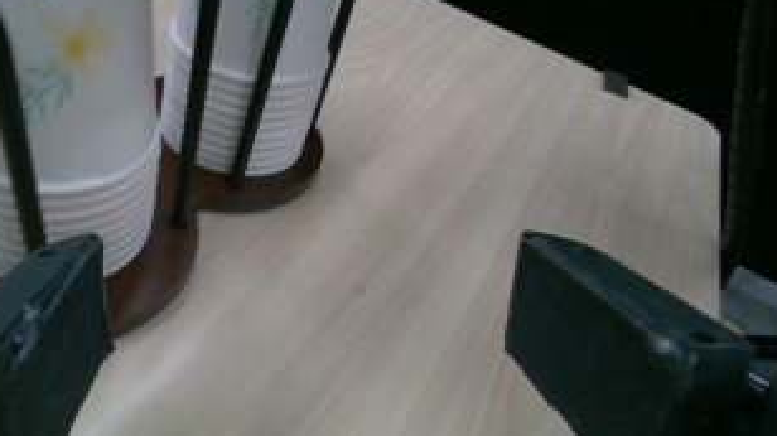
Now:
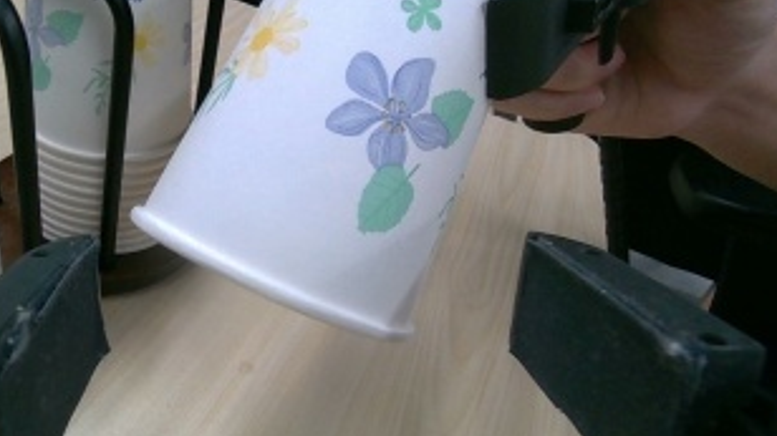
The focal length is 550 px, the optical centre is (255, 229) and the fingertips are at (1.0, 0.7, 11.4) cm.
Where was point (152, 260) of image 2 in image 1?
[283, 183]
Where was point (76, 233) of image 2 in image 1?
[213, 153]
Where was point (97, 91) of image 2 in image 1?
[255, 16]
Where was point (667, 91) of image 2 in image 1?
out of view
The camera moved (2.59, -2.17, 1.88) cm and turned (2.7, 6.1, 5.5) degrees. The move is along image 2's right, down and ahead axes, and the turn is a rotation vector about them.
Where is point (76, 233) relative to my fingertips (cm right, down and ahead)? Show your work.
Same point in image 1: (213, 153)
Lens distortion: small
Corrected for the turn = (213, 153) rotated by (-2.7, -6.1, -5.5) degrees = (148, 186)
Shift in x = 148 - 76 = 72 px
Pixels from centre = 148 - 255 = -107 px
Depth = (focal length × move right - pixels from centre × move ahead) / shift = (550 × 2.59 - (-107) × 1.88) / 72 = (1424.5 - (-201.16)) / 72 = 1625.66 / 72 = 22.6 cm
Right of the camera = (x - centre x) × depth / focal length = (76 - 255) × 22.6 / 550 = -7.4 cm
Down from the camera = (y - centre y) × depth / focal length = (233 - 229) × 22.6 / 550 = 0.2 cm
Offset = (right, down, depth) - fingertips = (-7.4, 0.2, 22.6) - (1.0, 0.7, 11.4) = (-8.4, -0.5, 11.2) cm
If I closed now, would that point be between the fingertips? no
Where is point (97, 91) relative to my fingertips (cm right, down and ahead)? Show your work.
Same point in image 1: (255, 16)
Lens distortion: small
Corrected for the turn = (255, 16) rotated by (-2.7, -6.1, -5.5) degrees = (178, 48)
Shift in x = 178 - 97 = 81 px
Pixels from centre = 178 - 255 = -77 px
Depth = (focal length × move right - pixels from centre × move ahead) / shift = (550 × 2.59 - (-77) × 1.88) / 81 = (1424.5 - (-144.76)) / 81 = 1569.26 / 81 = 19.4 cm
Right of the camera = (x - centre x) × depth / focal length = (97 - 255) × 19.4 / 550 = -5.6 cm
Down from the camera = (y - centre y) × depth / focal length = (91 - 229) × 19.4 / 550 = -4.9 cm
Offset = (right, down, depth) - fingertips = (-5.6, -4.9, 19.4) - (1.0, 0.7, 11.4) = (-6.6, -5.6, 8.0) cm
If I closed now, would that point be between the fingertips? no
